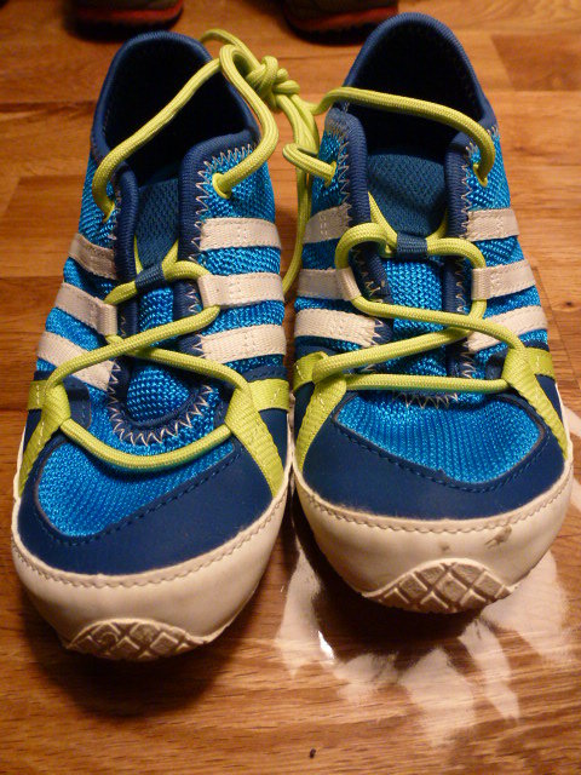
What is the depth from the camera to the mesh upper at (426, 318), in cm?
18.7
